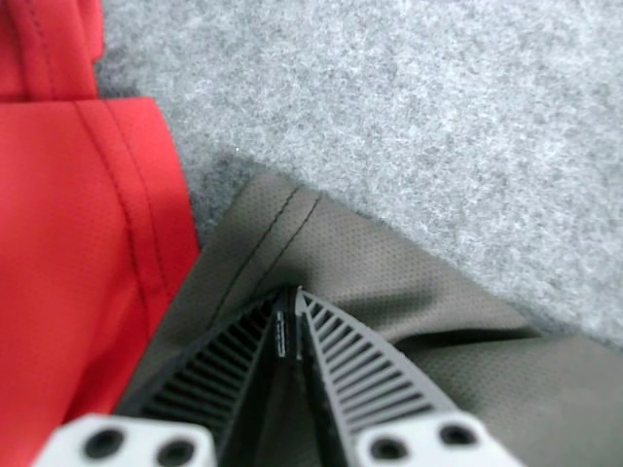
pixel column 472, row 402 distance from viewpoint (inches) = 5.2
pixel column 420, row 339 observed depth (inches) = 5.4
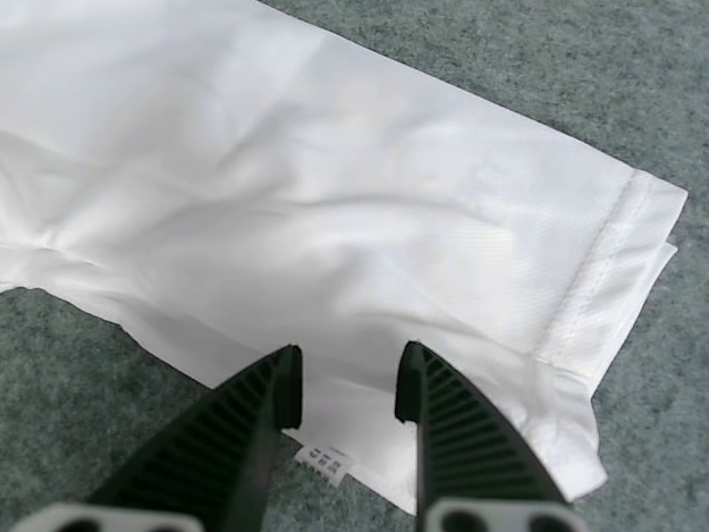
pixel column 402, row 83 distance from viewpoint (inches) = 8.4
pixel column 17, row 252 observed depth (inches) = 6.9
